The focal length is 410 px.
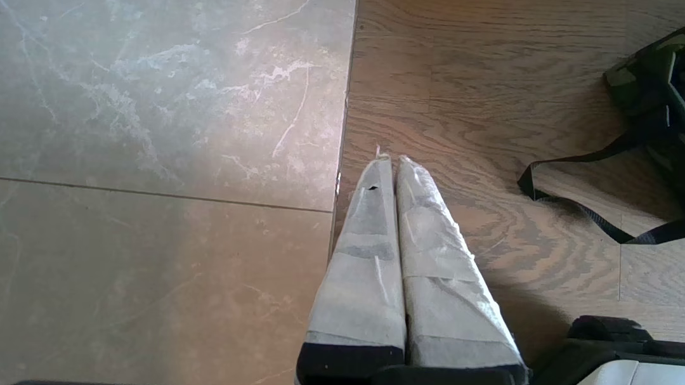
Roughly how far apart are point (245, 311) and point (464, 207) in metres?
0.363

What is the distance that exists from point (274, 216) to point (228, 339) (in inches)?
7.43

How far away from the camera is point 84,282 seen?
621mm

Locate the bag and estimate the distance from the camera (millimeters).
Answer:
[642, 73], 539 millimeters

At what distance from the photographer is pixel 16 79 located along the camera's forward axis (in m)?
0.668

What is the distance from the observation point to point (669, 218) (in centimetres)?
59.8

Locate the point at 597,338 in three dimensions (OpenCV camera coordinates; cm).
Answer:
(32.4, 18.5, 50.1)

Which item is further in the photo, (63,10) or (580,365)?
(63,10)

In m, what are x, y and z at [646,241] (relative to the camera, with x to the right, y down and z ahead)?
(0.438, 0.071, 0.565)

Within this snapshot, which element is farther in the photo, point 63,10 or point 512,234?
point 63,10

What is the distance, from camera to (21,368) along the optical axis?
2.013 feet

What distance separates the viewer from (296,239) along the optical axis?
24.27 inches

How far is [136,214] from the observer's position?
24.74 inches

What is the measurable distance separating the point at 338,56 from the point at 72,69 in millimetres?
428

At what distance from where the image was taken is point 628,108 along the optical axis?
0.577m

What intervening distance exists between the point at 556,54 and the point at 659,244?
1.066ft

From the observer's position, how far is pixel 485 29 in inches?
25.62
